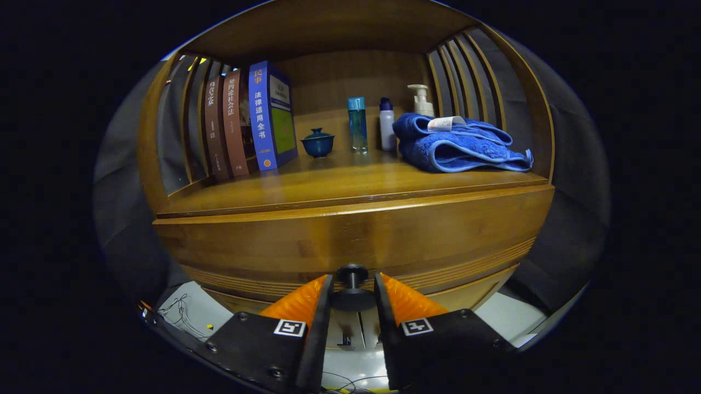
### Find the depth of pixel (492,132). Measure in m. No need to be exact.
0.17 m.

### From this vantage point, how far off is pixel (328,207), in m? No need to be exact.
0.12 m.

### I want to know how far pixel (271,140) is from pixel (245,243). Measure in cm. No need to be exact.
24 cm.

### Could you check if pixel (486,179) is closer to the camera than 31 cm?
Yes.

